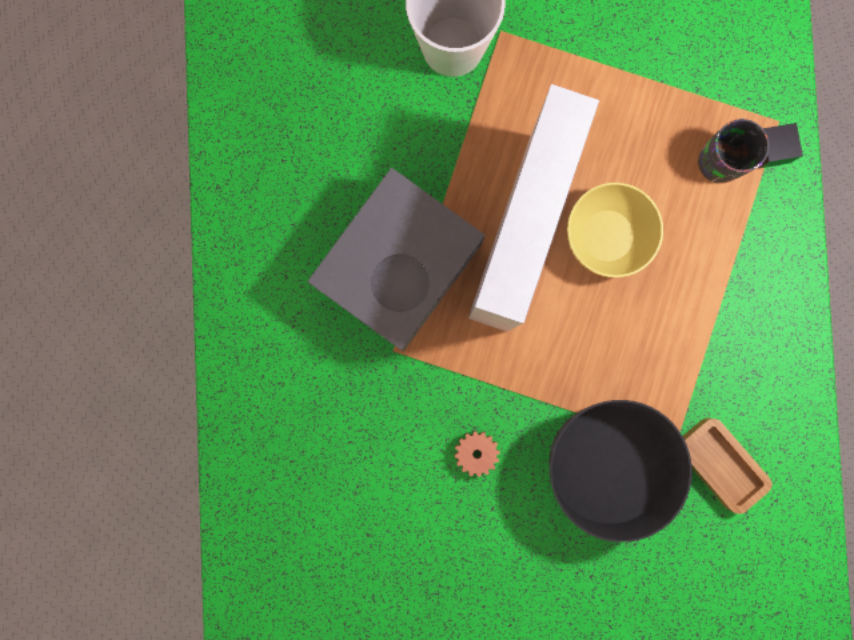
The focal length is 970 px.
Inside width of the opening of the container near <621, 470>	12.1 cm
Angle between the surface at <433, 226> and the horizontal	0 deg
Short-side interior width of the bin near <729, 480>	3.3 cm
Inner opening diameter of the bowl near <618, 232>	8.3 cm
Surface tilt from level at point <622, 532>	84 deg
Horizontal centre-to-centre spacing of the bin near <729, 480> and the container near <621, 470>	10.7 cm
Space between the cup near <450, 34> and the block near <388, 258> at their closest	10.6 cm
